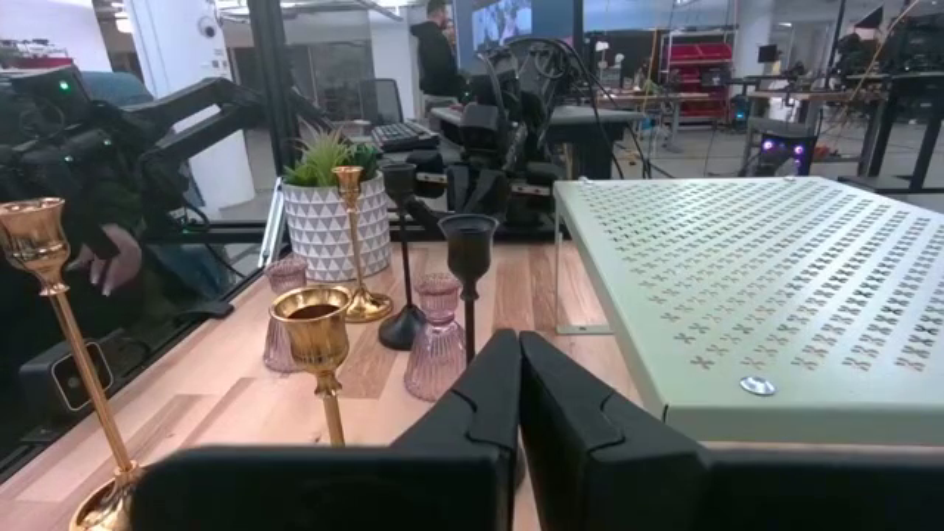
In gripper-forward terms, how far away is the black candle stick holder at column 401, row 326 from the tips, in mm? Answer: 327 mm
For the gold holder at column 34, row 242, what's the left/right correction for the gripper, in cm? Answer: 21.4 cm to the left
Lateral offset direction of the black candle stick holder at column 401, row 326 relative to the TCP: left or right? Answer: left
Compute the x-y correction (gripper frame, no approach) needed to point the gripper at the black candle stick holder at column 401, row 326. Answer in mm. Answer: 80 mm to the left / 166 mm down
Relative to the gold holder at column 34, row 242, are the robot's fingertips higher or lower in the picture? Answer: lower
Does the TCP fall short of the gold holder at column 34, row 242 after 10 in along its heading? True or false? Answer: false
